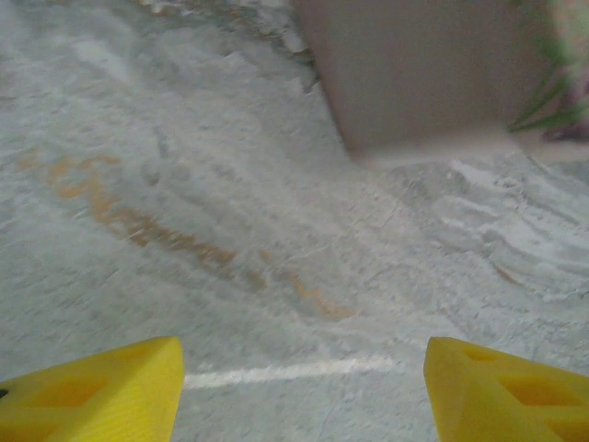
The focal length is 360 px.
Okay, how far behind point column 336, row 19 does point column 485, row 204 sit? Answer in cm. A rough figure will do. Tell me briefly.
By about 4 cm.
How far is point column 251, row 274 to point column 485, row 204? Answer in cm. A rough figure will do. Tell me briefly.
Around 11 cm.
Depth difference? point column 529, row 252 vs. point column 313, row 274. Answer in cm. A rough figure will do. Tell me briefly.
Looks like 4 cm.
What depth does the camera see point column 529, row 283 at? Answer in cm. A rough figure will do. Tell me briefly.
Around 18 cm.
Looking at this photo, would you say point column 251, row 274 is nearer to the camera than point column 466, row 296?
Yes.
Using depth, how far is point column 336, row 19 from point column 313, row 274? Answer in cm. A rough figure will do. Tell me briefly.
Looks like 9 cm.
